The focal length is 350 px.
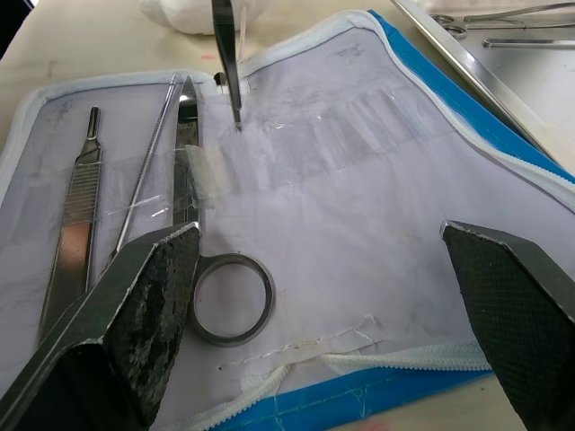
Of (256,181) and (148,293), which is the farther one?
(256,181)

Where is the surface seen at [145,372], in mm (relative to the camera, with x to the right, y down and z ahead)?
(-26, 29, 63)

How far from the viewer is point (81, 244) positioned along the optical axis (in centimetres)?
10.4

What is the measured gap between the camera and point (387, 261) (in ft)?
0.327

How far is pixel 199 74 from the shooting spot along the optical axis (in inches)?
6.62

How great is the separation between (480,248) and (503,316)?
0.016m

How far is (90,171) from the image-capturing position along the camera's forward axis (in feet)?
0.406

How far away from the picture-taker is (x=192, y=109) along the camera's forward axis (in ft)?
0.478

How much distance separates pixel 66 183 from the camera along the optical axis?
12.3 cm

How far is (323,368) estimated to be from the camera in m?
0.084

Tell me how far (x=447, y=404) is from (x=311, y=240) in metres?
0.054

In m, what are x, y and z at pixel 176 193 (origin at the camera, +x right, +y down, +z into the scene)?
(-0.037, -0.006, 0.118)

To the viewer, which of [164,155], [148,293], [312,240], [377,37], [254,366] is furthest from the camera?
[377,37]

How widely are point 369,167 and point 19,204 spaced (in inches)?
4.68

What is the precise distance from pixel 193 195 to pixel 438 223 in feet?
0.255

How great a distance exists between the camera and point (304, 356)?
8.7cm

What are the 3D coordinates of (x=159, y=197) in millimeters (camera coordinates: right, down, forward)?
(-43, -5, 119)

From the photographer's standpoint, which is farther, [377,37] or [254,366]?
[377,37]

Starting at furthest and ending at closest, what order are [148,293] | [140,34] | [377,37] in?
[140,34] > [377,37] > [148,293]

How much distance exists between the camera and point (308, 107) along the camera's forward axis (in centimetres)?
14.3

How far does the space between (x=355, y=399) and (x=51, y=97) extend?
0.171m

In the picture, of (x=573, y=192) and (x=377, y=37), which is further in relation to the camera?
(x=377, y=37)
